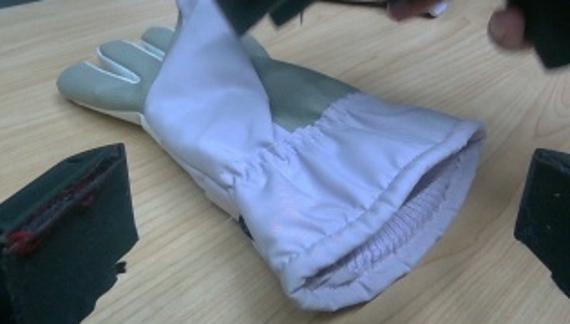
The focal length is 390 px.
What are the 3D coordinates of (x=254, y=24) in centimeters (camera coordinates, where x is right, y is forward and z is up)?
(-1.3, 16.9, 6.0)

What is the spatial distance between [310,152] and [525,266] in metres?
0.095

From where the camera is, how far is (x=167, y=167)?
203 millimetres

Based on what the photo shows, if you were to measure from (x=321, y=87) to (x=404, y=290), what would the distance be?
0.102 metres

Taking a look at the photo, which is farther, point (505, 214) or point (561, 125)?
point (561, 125)

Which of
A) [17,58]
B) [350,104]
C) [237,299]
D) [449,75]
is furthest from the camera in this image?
[17,58]

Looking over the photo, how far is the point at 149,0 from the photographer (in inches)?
16.64

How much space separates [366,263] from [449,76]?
18.8 centimetres

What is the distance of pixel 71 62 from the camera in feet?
0.992

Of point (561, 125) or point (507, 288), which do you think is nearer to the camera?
point (507, 288)

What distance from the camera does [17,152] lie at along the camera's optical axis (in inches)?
8.40

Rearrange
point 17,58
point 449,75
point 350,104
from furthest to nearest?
point 17,58
point 449,75
point 350,104

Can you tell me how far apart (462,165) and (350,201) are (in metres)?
0.067

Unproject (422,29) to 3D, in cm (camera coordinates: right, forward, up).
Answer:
(12.3, 34.4, 11.8)

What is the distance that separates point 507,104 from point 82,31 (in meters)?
0.354

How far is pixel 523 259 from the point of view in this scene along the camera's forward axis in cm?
15.6

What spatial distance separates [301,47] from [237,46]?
0.406 feet

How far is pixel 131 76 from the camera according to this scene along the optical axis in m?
0.234

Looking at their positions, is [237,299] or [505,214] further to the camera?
[505,214]

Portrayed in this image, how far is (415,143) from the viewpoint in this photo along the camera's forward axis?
0.518ft

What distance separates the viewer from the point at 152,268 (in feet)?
0.510

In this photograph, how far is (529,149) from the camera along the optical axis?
210 millimetres

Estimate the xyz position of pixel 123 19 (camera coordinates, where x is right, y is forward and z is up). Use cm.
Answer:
(-15.7, 37.9, 14.0)
